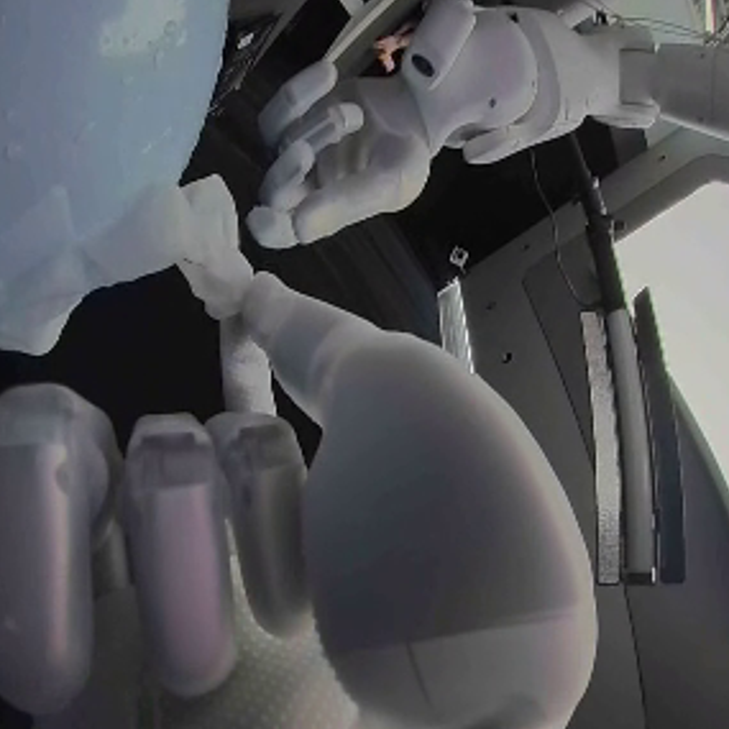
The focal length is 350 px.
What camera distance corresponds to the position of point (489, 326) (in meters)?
2.522

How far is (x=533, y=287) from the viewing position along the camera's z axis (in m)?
2.413

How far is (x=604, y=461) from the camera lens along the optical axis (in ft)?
1.507

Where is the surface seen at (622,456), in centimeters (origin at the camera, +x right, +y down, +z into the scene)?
(40.9, 10.9, 45.3)

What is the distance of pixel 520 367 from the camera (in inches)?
82.83

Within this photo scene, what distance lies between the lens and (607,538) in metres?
0.418

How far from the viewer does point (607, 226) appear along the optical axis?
1.825 feet

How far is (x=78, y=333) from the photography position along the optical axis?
0.506 meters

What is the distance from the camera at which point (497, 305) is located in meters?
2.583

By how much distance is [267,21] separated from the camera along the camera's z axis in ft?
1.361
